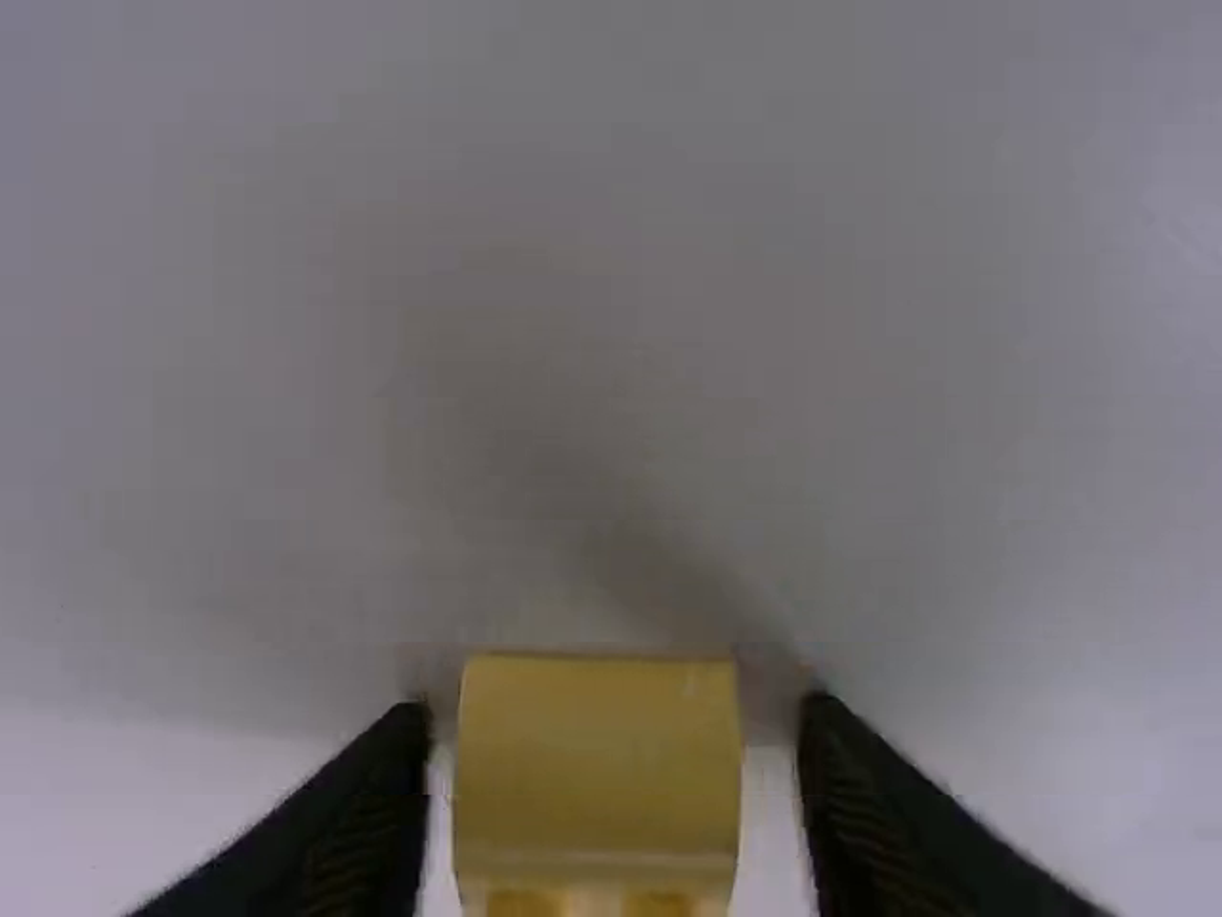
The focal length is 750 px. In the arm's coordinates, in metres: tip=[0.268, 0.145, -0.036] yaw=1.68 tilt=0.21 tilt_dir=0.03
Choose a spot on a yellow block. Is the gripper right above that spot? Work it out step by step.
Yellow block: at (596, 774)
Where the gripper would land: (618, 742)
Offset right in the picture ≈ -0.002 m
Offset up in the picture ≈ 0.013 m, after correcting for the viewing angle (in raw pixels, the point is below the landing spot)
Picture right, in the arm's axes = (cos(yaw), sin(yaw)) = (cos(1.68), sin(1.68)) = (-0.109, 0.994)
Picture up, in the arm's axes = (-sin(yaw), cos(yaw)) = (-0.994, -0.109)
Move = offset right * picture right + offset up * picture up = -0.002 * (-0.109, 0.994) + 0.013 * (-0.994, -0.109) = (-0.013, -0.003) m
New position = tip + move = (0.268, 0.145) + (-0.013, -0.003) = (0.255, 0.142) m
Length of the move = sqrt((-0.013)^2 + (-0.003)^2) = 0.013 m
Lined up (within 0.02 m)? 0.013 < 0.02, so yes
